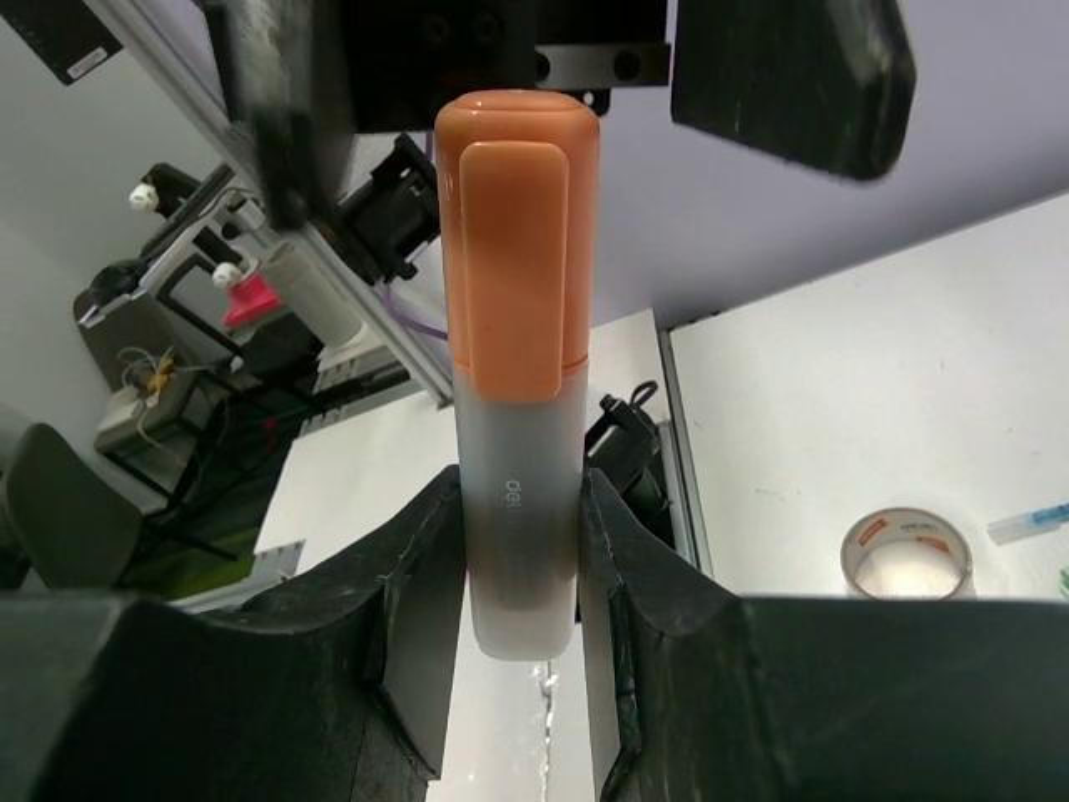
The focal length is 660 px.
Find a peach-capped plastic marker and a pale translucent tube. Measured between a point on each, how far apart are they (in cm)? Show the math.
Peach-capped plastic marker: pixel (518, 151), depth ≈ 9.1 cm
Pale translucent tube: pixel (521, 450), depth ≈ 11.7 cm
Offset in the image plane ≈ 4.4 cm
Depth offset = 11.7 − 9.1 = 2.6 cm
Distance = √(offset in the image plane² + depth offset²) = √(4.4² + 2.6²) = 5.1 cm
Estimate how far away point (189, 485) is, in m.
2.583
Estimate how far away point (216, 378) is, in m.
2.564
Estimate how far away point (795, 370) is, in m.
0.686
